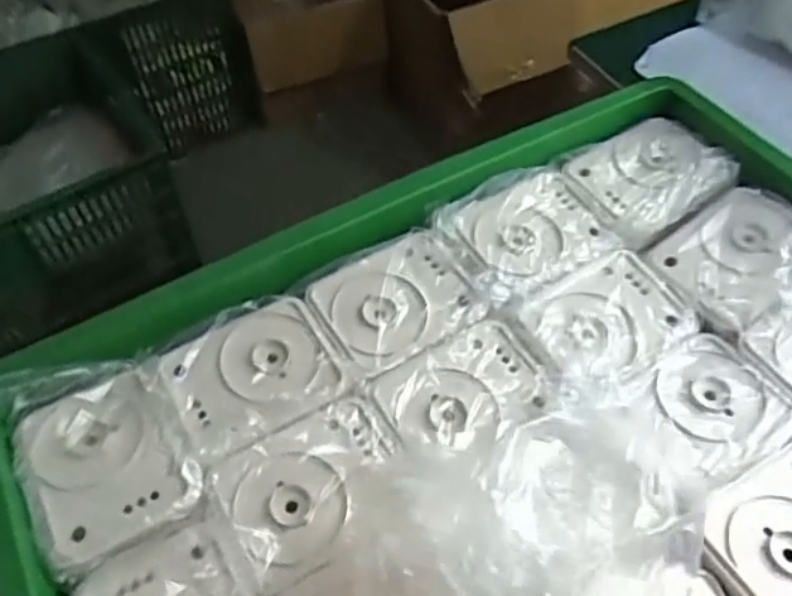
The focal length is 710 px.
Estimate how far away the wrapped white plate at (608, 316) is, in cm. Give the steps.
Endpoints: (533, 296), (632, 397)
Actual span ≈ 10.9 cm
Apparent span = √((632 - 533)² + (397 - 296)²) = 141 px
Distance from the camera = focal length · actual span / apparent span = 710 · 10.9 / 141 = 54.9 cm
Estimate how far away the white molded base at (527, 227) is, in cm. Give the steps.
Endpoints: (432, 219), (623, 246)
Actual span ≈ 16.2 cm
Apparent span = √((623 - 432)² + (246 - 219)²) = 193 px
Distance from the camera = focal length · actual span / apparent span = 710 · 16.2 / 193 = 59.6 cm
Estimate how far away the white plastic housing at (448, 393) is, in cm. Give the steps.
Endpoints: (398, 438), (537, 361)
Actual span ≈ 11.6 cm
Apparent span = √((537 - 398)² + (438 - 361)²) = 159 px
Distance from the camera = focal length · actual span / apparent span = 710 · 11.6 / 159 = 51.8 cm
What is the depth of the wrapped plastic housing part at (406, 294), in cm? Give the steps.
Endpoints: (333, 335), (455, 268)
Actual span ≈ 11.1 cm
Apparent span = √((455 - 333)² + (335 - 268)²) = 139 px
Distance from the camera = focal length · actual span / apparent span = 710 · 11.1 / 139 = 56.7 cm
